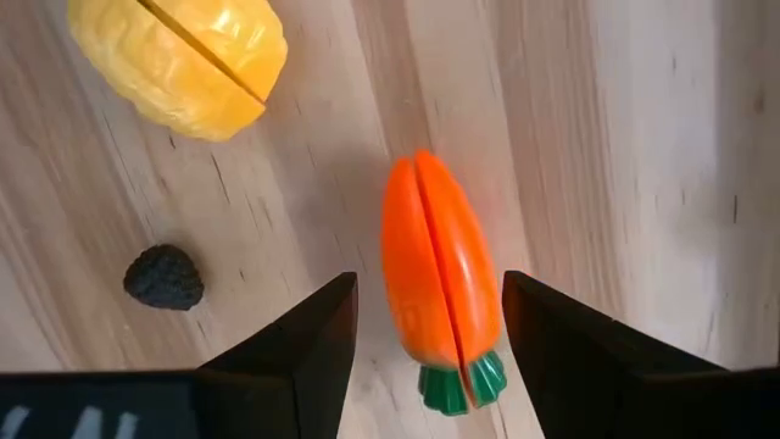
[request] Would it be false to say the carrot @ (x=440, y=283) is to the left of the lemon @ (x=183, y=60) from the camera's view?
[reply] Yes
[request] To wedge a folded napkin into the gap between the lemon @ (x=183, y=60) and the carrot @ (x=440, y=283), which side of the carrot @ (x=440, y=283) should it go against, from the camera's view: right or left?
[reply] Left
